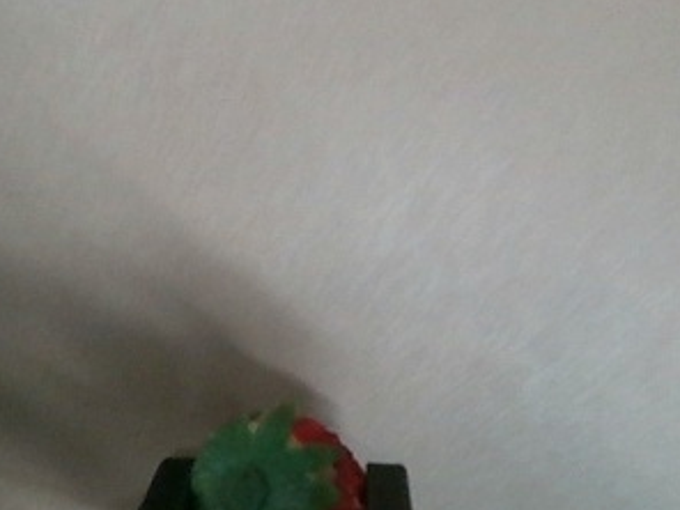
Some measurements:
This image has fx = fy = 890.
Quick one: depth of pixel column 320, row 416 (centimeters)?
It's roughly 17.0 centimeters from the lens.
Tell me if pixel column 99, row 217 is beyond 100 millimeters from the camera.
yes
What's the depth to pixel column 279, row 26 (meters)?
Estimated at 0.153 meters.
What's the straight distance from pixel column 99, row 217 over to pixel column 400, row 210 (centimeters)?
roughly 5.4 centimeters
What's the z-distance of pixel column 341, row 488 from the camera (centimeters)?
I'd estimate 14.2 centimeters.
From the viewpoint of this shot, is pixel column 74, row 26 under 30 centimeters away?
yes
